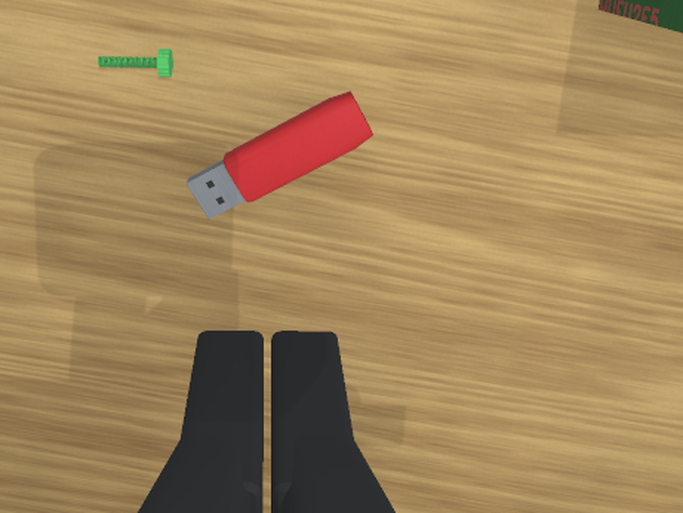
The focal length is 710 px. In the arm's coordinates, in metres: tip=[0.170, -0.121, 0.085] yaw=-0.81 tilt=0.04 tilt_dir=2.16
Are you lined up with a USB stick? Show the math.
USB stick: pixel (282, 154)
Where the gripper would land: (283, 141)
Offset right in the picture ~ -0.001 m
Offset up in the picture ~ -0.004 m
Picture right, in the arm's axes = (cos(yaw), sin(yaw)) = (cos(-0.81), sin(-0.81)) = (0.689, -0.724)
Picture up, in the arm's axes = (-sin(yaw), cos(yaw)) = (0.724, 0.689)
Move = offset right * picture right + offset up * picture up = -0.001 * (0.689, -0.724) + (-0.004) * (0.724, 0.689) = (-0.004, -0.002) m
Goal = tip + move = (0.170, -0.121) + (-0.004, -0.002) = (0.166, -0.123) m
Length of the move = sqrt((-0.004)**2 + (-0.002)**2) = 0.004 m
Lined up (within 0.02 m)? 0.004 < 0.02, so yes
